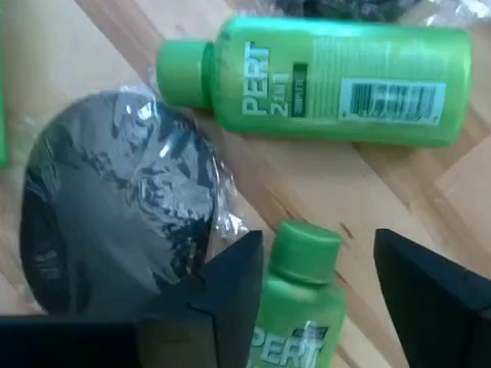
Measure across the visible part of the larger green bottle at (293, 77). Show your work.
True size: about 10.1 cm
Edge pixels: (157, 68), (469, 90)
Size in pixels = sqrt((469 - 157)^2 + (90 - 68)^2) = 313 px
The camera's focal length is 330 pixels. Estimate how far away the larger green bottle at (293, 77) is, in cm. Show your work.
Distance = focal length * true size / size in pixels = 330 * 10.1 / 313 = 10.6 cm
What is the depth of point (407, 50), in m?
0.103
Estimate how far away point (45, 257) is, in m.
0.129
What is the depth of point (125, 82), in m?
0.132
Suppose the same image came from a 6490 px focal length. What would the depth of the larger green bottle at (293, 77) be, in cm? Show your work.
Distance = focal length * true size / size in pixels = 6490 * 10.1 / 313 = 209.4 cm
